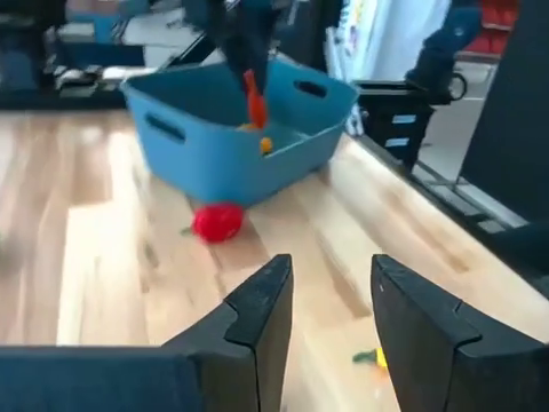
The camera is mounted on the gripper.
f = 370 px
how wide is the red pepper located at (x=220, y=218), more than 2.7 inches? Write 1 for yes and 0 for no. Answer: 0
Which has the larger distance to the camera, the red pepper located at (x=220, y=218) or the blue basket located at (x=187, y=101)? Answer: blue basket
